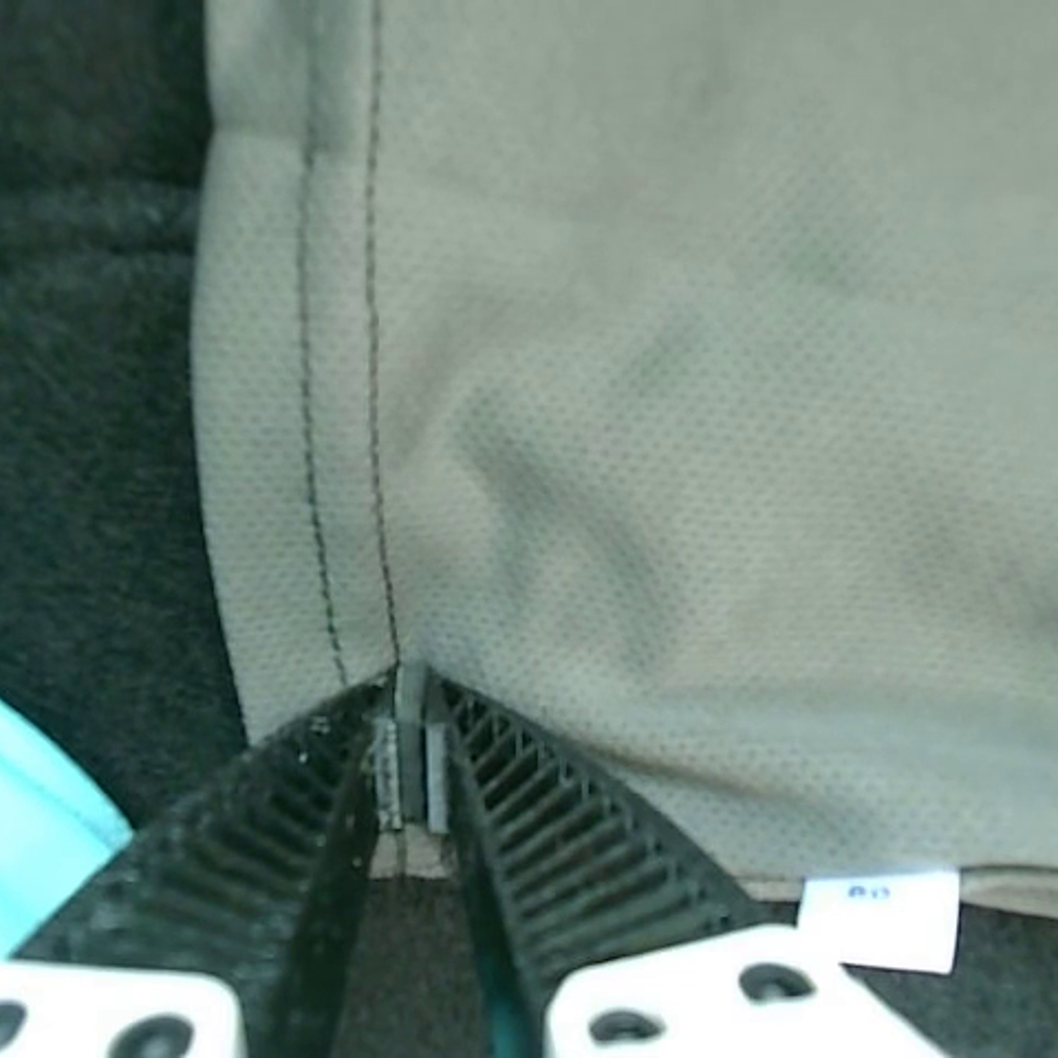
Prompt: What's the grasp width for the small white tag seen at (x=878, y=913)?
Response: ~1.4 centimeters

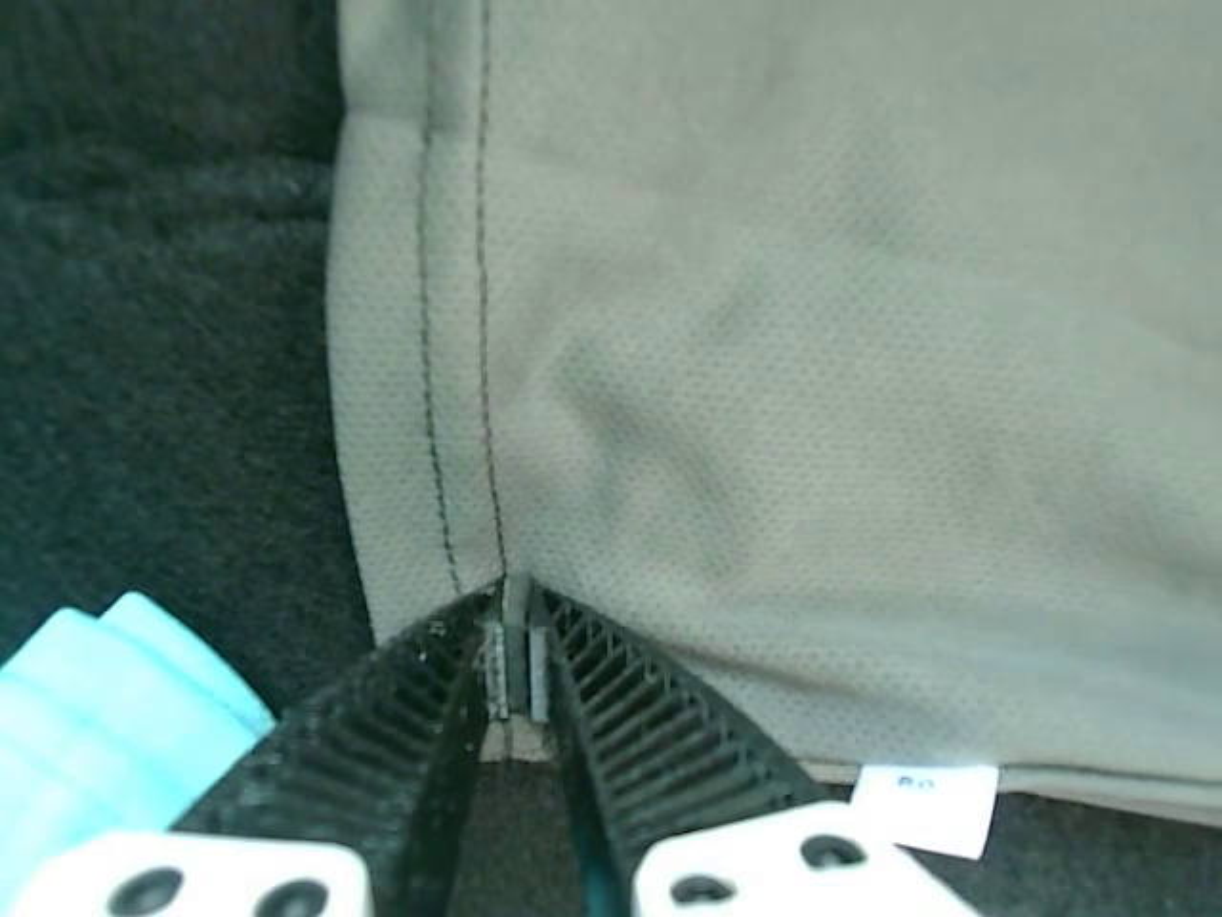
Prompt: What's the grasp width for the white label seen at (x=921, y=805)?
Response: ~1.4 centimeters

